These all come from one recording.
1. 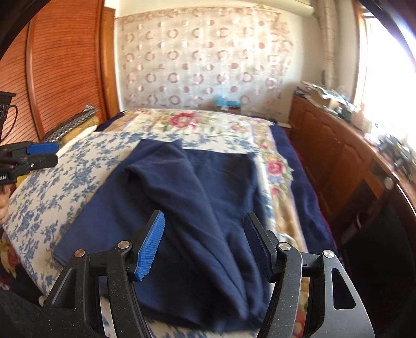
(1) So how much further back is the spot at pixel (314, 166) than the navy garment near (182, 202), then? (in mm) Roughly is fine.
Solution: It's 1078mm deeper.
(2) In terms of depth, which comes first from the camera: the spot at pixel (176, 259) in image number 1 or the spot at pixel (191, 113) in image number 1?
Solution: Should be the spot at pixel (176, 259) in image number 1.
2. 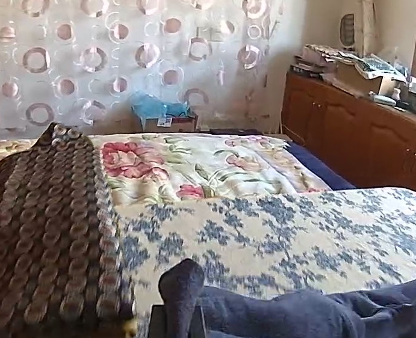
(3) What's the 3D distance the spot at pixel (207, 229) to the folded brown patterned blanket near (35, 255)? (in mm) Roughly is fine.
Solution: It's about 229mm.
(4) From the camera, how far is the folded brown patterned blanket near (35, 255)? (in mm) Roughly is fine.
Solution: 258mm, roughly.
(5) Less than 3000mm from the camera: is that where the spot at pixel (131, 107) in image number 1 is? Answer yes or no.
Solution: Yes
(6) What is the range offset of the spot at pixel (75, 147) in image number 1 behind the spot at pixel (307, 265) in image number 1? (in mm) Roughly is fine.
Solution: The spot at pixel (75, 147) in image number 1 is 342mm farther back.
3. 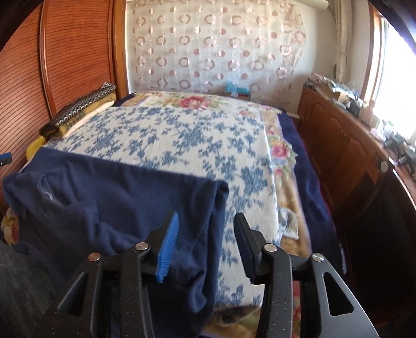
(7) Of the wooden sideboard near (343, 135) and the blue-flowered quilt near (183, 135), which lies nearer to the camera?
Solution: It's the blue-flowered quilt.
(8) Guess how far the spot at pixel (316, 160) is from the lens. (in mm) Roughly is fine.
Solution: The spot at pixel (316, 160) sits about 1403mm away.
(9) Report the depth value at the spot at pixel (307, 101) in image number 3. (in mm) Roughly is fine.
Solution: It's 1638mm away.
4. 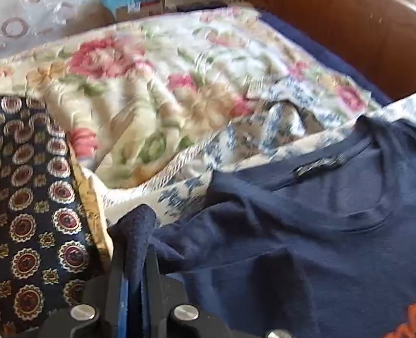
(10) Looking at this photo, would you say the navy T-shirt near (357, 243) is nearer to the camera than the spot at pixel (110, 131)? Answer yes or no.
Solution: Yes
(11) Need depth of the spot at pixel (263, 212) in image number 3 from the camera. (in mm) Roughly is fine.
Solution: Estimated at 225mm.
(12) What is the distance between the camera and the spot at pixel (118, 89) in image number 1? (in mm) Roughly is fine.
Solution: Somewhere near 1902mm.
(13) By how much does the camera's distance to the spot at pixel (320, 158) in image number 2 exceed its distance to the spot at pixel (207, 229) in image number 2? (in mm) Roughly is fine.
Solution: Depth difference is 1752mm.
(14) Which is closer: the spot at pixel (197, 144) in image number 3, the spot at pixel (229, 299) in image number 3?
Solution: It's the spot at pixel (229, 299) in image number 3.
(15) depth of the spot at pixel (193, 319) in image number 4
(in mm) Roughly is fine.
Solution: It's roughly 71mm from the lens.
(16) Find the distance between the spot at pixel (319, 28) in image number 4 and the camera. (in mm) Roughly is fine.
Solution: Close to 1528mm.
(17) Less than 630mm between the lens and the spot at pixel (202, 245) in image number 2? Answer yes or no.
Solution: Yes
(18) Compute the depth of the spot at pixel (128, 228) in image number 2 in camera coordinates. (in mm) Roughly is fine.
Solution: The spot at pixel (128, 228) in image number 2 sits about 425mm away.
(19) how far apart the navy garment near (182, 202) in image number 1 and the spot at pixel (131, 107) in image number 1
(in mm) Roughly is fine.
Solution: About 2387mm, straight-line.
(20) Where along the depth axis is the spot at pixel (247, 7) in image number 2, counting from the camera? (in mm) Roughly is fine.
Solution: It's 2106mm away.
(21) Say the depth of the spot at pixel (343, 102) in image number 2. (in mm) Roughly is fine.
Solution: It's 1974mm away.
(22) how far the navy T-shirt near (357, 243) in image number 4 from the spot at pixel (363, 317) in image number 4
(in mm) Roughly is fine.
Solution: ~59mm
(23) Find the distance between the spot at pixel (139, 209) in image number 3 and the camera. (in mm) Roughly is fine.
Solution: It's 205mm away.
